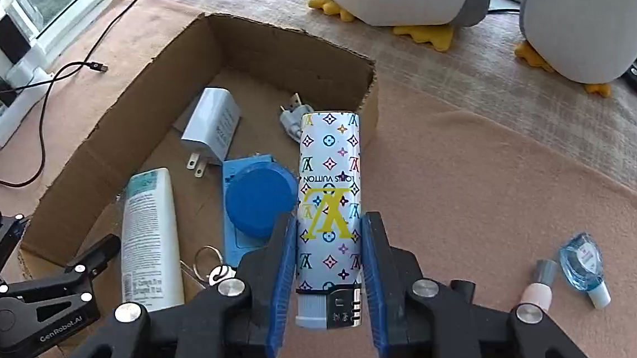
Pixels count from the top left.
With only the camera's flash as light, would the white patterned lighter receive less flash light than the small blue bottle at (581,256)? Answer: No
A gripper sweeps horizontally across the image from the right edge to the left edge. Which does it pass first, the white patterned lighter or the small blue bottle at (581,256)? Answer: The small blue bottle
If a robot cleared objects in order of distance from the camera, farthest first, would the small blue bottle at (581,256) be cleared before the white patterned lighter? Answer: Yes
Would the left-right distance between the white patterned lighter and the small blue bottle at (581,256) start shrinking if the white patterned lighter rolled toward the right of the picture? Answer: Yes
